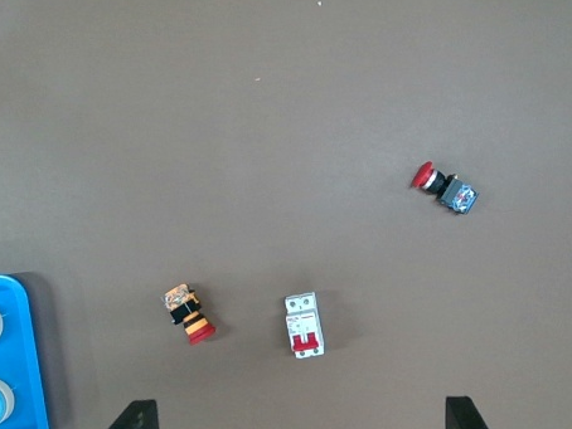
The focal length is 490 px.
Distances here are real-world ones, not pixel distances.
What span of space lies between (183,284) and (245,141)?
0.673 feet

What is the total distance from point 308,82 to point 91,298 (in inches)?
16.22

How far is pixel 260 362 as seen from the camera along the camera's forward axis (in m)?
0.659

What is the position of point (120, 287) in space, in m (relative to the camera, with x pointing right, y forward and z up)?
(-0.222, 0.678, -0.099)

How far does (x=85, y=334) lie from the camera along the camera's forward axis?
2.244 feet

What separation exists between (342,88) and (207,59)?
0.182 meters

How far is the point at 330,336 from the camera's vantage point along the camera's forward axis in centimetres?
64.9

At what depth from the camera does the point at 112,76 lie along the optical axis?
0.676 meters

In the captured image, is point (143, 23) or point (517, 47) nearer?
point (517, 47)

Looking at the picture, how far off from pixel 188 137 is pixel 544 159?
47.4 cm

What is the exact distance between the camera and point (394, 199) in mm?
638

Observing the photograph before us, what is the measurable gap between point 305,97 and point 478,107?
228 mm

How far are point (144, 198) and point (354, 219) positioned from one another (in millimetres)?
282

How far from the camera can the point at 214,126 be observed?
0.662 meters

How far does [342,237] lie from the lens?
0.646 metres

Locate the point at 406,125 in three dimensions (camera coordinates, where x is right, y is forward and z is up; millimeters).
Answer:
(159, 635, 118)

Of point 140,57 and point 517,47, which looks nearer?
point 517,47

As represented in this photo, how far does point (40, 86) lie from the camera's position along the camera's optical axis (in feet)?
2.249

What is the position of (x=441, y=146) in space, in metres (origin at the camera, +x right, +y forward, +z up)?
(0.206, 0.630, 0.090)

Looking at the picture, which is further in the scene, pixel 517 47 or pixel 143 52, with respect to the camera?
pixel 143 52

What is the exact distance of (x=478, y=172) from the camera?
0.625 metres
